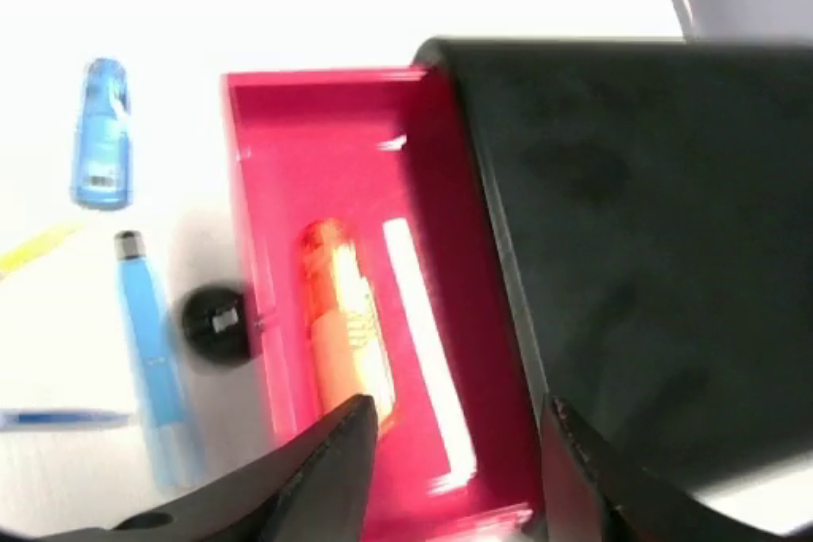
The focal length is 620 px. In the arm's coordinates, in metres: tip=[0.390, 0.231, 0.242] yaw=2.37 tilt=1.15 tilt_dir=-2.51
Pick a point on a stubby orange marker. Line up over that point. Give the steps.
Stubby orange marker: pixel (343, 328)
Going straight down, the gripper lands at: (329, 453)
Error right in the picture ≈ -0.016 m (measured parallel to the ground, though from here the point appears right of the landing spot)
Error up in the picture ≈ 0.038 m
Picture right, in the arm's axes = (cos(yaw), sin(yaw)) = (cos(2.37), sin(2.37)) = (-0.717, 0.697)
Picture up, in the arm's axes = (-sin(yaw), cos(yaw)) = (-0.697, -0.717)
Move = error right × picture right + error up × picture up = -0.016 × (-0.717, 0.697) + 0.038 × (-0.697, -0.717) = (-0.015, -0.038) m
Target = tip + move = (0.390, 0.231) + (-0.015, -0.038) = (0.375, 0.193) m
Length of the move = √((-0.015)² + (-0.038)²) = 0.041 m
Lined up before moving (within 0.02 m)? 0.041 ≥ 0.02, so no
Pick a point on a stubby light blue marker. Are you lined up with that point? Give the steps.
Stubby light blue marker: pixel (99, 188)
Going straight down, the gripper lands at: (329, 453)
Error right in the picture ≈ -0.131 m
Error up in the picture ≈ 0.132 m
Picture right, in the arm's axes = (cos(yaw), sin(yaw)) = (cos(2.37), sin(2.37)) = (-0.717, 0.697)
Picture up, in the arm's axes = (-sin(yaw), cos(yaw)) = (-0.697, -0.717)
Move = error right × picture right + error up × picture up = -0.131 × (-0.717, 0.697) + 0.132 × (-0.697, -0.717) = (0.002, -0.186) m
Target = tip + move = (0.390, 0.231) + (0.002, -0.186) = (0.392, 0.045) m
Length of the move = √(0.002² + (-0.186)²) = 0.186 m
Lined up (within 0.02 m)? 0.186 ≥ 0.02, so no
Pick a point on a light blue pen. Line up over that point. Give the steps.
Light blue pen: pixel (170, 428)
Going straight down, the gripper lands at: (329, 453)
Error right in the picture ≈ -0.083 m
Error up in the picture ≈ 0.010 m
Picture right, in the arm's axes = (cos(yaw), sin(yaw)) = (cos(2.37), sin(2.37)) = (-0.717, 0.697)
Picture up, in the arm's axes = (-sin(yaw), cos(yaw)) = (-0.697, -0.717)
Move = error right × picture right + error up × picture up = -0.083 × (-0.717, 0.697) + 0.010 × (-0.697, -0.717) = (0.053, -0.065) m
Target = tip + move = (0.390, 0.231) + (0.053, -0.065) = (0.443, 0.166) m
Length of the move = √(0.053² + (-0.065)²) = 0.084 m
Lined up before moving (within 0.02 m)? 0.084 ≥ 0.02, so no
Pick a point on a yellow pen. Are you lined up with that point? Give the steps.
Yellow pen: pixel (50, 237)
Going straight down, the gripper lands at: (329, 453)
Error right in the picture ≈ -0.153 m
Error up in the picture ≈ 0.107 m
Picture right, in the arm's axes = (cos(yaw), sin(yaw)) = (cos(2.37), sin(2.37)) = (-0.717, 0.697)
Picture up, in the arm's axes = (-sin(yaw), cos(yaw)) = (-0.697, -0.717)
Move = error right × picture right + error up × picture up = -0.153 × (-0.717, 0.697) + 0.107 × (-0.697, -0.717) = (0.035, -0.183) m
Target = tip + move = (0.390, 0.231) + (0.035, -0.183) = (0.425, 0.048) m
Length of the move = √(0.035² + (-0.183)²) = 0.186 m
Lined up (within 0.02 m)? 0.186 ≥ 0.02, so no
